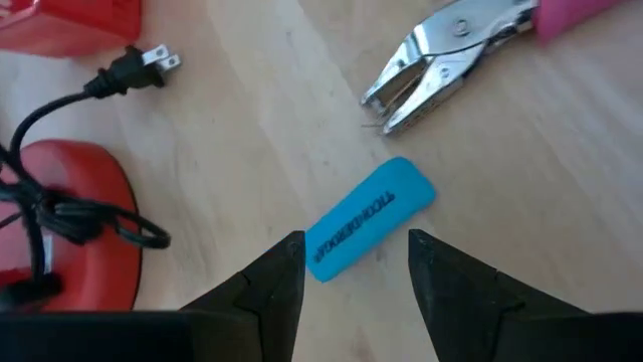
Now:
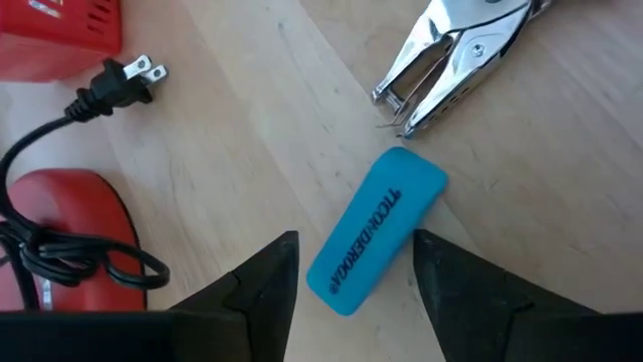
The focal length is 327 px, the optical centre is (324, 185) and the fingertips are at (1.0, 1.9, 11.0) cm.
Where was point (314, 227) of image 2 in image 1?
[302, 209]
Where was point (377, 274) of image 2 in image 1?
[359, 252]
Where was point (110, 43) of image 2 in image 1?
[128, 30]
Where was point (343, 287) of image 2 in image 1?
[326, 258]
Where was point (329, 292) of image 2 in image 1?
[313, 260]
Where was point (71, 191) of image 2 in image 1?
[79, 161]
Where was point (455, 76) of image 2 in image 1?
[427, 91]
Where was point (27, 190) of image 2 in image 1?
[37, 156]
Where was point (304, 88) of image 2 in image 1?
[304, 89]
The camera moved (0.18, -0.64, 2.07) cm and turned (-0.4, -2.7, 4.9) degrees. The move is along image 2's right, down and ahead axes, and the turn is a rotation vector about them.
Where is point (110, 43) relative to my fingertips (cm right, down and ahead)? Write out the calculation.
Match in image 1: (128, 30)
Lens distortion: small
Without the rotation = (128, 30) rotated by (0.4, 2.7, -4.9) degrees = (136, 48)
Shift in x = 136 - 110 = 26 px
Pixels from centre = 136 - 324 = -188 px
Depth = (focal length · move right - pixels from centre · move ahead) / shift = (327 · 0.18 - (-188) · 2.07) / 26 = (58.86 - (-389.16)) / 26 = 448.02 / 26 = 17.2 cm
Right of the camera = (x - centre x) · depth / focal length = (110 - 324) · 17.2 / 327 = -11.3 cm
Down from the camera = (y - centre y) · depth / focal length = (43 - 185) · 17.2 / 327 = -7.5 cm
Offset = (right, down, depth) - fingertips = (-11.3, -7.5, 17.2) - (1.0, 1.9, 11.0) = (-12.3, -9.4, 6.2) cm
Would the fingertips close on that exact spot? no
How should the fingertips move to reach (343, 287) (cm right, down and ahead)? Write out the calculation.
Match in image 1: (326, 258)
Lens distortion: small
Without the rotation = (326, 258) rotated by (0.4, 2.7, -4.9) degrees = (348, 255)
Shift in y = 255 - 287 = -32 px
Pixels from centre = 255 - 185 = 70 px
Depth = (focal length · move down - pixels from centre · move ahead) / shift = (327 · (-0.64) - 70 · 2.07) / (-32) = (-209.28 - 144.9) / (-32) = -354.18 / (-32) = 11.1 cm
Right of the camera = (x - centre x) · depth / focal length = (343 - 324) · 11.1 / 327 = 0.6 cm
Down from the camera = (y - centre y) · depth / focal length = (287 - 185) · 11.1 / 327 = 3.5 cm
Offset = (right, down, depth) - fingertips = (0.6, 3.5, 11.1) - (1.0, 1.9, 11.0) = (-0.4, 1.6, 0.1) cm
Would the fingertips close on that exact spot? maybe
